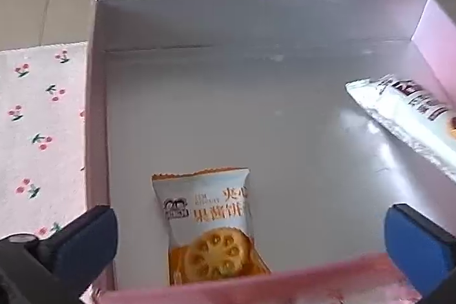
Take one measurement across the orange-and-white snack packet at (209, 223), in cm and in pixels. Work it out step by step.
Real size ~ 3.8 cm
Edges: (169, 231), (249, 217)
Size in pixels = sqrt((249 - 169)**2 + (231 - 217)**2) = 81 px
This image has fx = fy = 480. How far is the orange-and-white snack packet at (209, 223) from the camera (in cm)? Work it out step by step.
Distance from the camera = focal length * real size / size in pixels = 480 * 3.8 / 81 = 22.5 cm
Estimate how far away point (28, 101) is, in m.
0.281
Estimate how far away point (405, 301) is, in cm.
21.6
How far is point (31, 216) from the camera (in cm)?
22.6
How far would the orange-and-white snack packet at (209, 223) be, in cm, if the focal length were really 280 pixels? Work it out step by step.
Distance from the camera = focal length * real size / size in pixels = 280 * 3.8 / 81 = 13.1 cm
